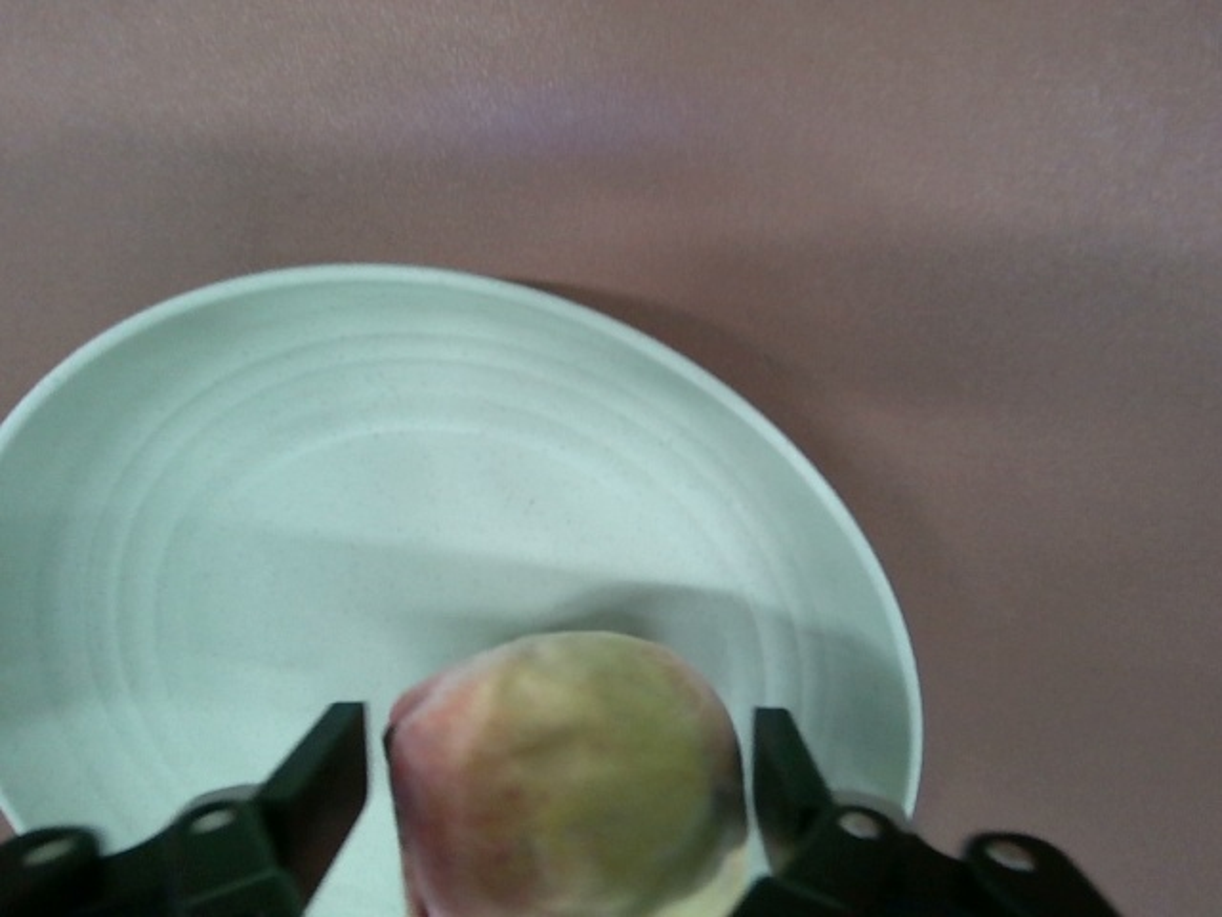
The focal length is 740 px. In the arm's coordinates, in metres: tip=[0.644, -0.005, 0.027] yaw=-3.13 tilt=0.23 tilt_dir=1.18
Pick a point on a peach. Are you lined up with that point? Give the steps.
Peach: at (568, 774)
Where the gripper would land: (567, 730)
Offset right in the image ≈ 0.004 m
Offset up in the image ≈ 0.012 m (measured parallel to the ground, though from here the point appears below the landing spot)
Image right, in the arm's axes = (cos(yaw), sin(yaw)) = (cos(-3.13), sin(-3.13)) = (-1.000, -0.012)
Image up, in the arm's axes = (-sin(yaw), cos(yaw)) = (0.012, -1.000)
Move = offset right · image right + offset up · image up = 0.004 · (-1.000, -0.012) + 0.012 · (0.012, -1.000) = (-0.004, -0.012) m
New position = tip + move = (0.644, -0.005) + (-0.004, -0.012) = (0.640, -0.017) m
Distance to move = √((-0.004)² + (-0.012)²) = 0.013 m
Lined up (within 0.02 m)? 0.013 < 0.02, so yes
